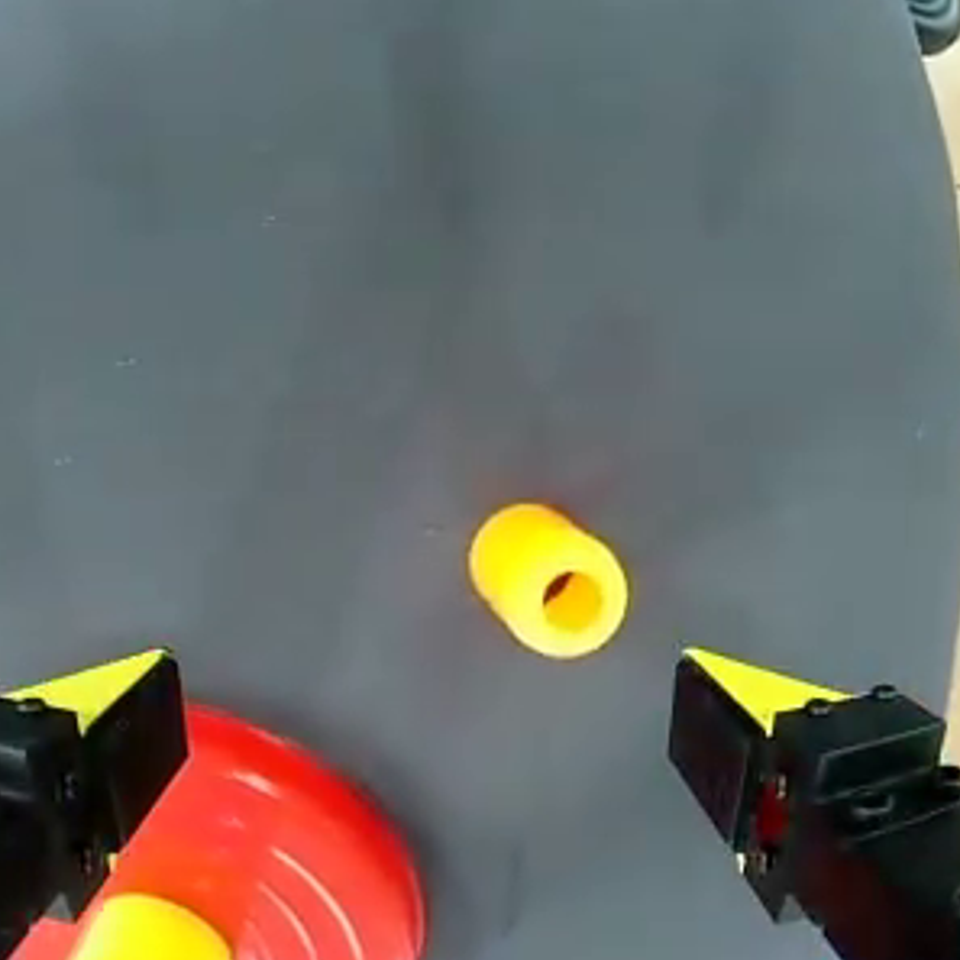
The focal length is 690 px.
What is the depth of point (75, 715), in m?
0.070
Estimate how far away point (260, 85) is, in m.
0.193
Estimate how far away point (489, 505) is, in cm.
19.4
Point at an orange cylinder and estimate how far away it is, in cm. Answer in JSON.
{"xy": [551, 583], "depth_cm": 15.3}
